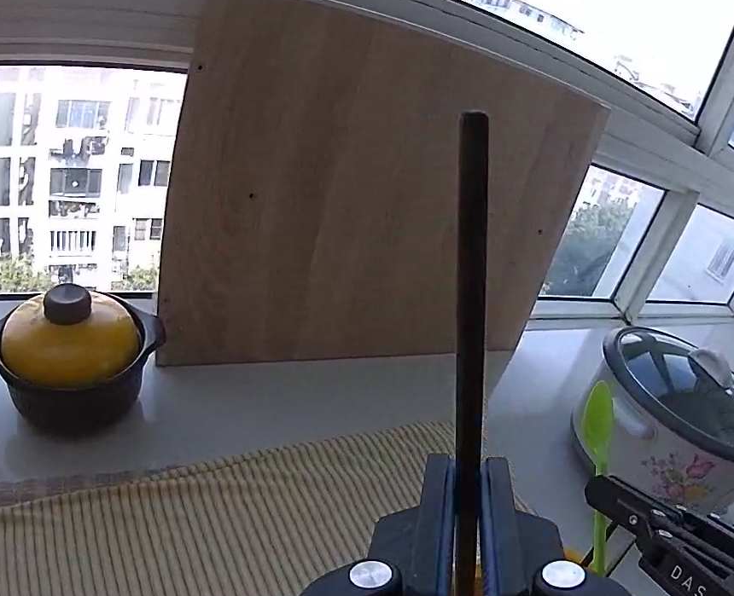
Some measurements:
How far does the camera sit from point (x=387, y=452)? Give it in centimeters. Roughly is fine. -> 54 cm.
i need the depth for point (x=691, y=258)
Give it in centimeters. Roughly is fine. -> 119 cm.
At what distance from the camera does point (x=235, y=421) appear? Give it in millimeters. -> 533 mm.
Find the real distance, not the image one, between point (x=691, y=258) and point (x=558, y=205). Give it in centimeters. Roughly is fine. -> 75 cm.
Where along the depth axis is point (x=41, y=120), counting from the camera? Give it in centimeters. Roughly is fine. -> 47 cm.
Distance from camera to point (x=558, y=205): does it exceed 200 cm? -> No.
